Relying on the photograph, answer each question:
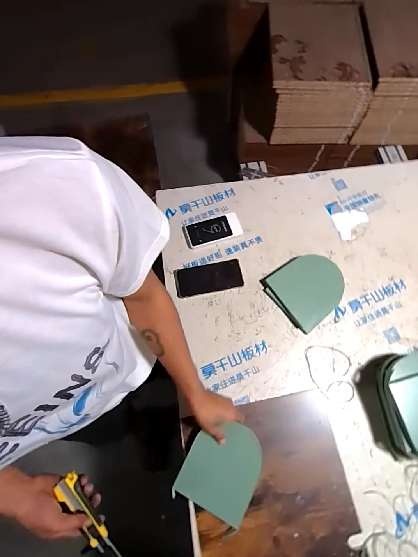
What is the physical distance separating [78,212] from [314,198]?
2.453ft

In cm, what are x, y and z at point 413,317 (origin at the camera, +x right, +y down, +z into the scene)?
(51.0, 9.7, 72.4)

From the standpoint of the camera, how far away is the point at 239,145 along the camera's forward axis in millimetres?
1332

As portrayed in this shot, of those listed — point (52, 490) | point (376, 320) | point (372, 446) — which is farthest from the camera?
point (376, 320)

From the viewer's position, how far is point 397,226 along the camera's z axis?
794mm

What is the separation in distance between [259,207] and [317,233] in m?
0.174

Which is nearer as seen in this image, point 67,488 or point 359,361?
point 67,488

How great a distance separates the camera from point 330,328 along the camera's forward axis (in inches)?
27.94

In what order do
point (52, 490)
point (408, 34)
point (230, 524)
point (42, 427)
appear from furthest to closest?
1. point (408, 34)
2. point (230, 524)
3. point (52, 490)
4. point (42, 427)

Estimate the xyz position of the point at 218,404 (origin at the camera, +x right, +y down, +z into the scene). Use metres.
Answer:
(0.018, 0.243, 0.561)

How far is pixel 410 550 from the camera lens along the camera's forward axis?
0.570 meters

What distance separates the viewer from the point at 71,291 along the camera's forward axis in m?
0.236

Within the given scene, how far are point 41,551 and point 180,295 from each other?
147.3cm

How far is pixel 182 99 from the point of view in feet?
6.013

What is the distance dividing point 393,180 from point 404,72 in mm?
503

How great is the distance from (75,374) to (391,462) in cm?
68.2

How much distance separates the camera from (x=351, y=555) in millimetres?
561

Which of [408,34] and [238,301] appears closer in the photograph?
[238,301]

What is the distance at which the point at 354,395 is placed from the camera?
0.657 meters

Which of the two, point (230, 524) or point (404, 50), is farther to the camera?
point (404, 50)

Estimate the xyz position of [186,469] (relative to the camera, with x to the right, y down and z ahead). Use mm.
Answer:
(-46, 388, 591)

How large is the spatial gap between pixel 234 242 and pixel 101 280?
0.551 m

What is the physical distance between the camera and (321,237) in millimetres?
789
